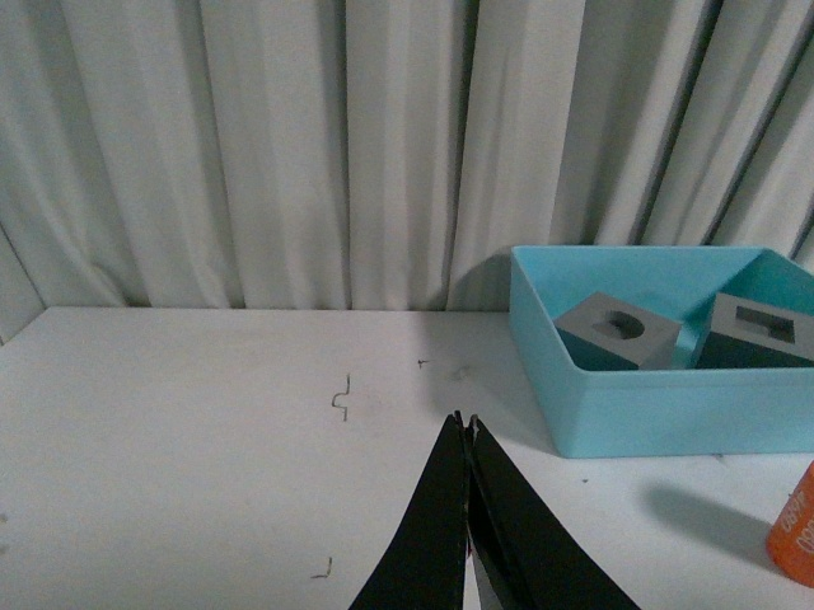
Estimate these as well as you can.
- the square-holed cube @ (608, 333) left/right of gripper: right
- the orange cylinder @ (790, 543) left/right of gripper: right
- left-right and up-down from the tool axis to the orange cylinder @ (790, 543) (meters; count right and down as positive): [0.26, 0.24]
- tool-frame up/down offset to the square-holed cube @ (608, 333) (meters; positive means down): 0.19
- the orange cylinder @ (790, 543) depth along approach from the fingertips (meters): 0.14
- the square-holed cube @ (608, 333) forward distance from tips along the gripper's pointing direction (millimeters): 324
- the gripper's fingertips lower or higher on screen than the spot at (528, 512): higher
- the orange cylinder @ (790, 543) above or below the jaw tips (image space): below
